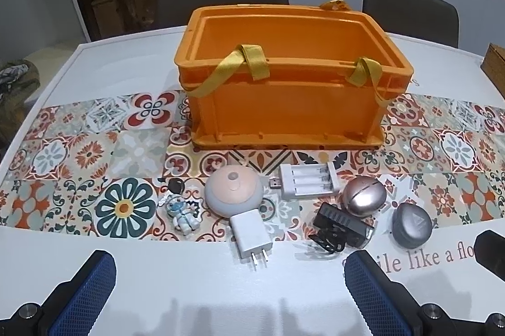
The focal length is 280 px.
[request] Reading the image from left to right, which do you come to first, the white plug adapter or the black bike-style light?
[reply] The white plug adapter.
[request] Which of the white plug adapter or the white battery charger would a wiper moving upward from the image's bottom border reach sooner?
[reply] The white plug adapter.
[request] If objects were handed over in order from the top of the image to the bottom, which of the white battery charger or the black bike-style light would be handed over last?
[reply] The black bike-style light.
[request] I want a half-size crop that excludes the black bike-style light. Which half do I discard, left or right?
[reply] Right.
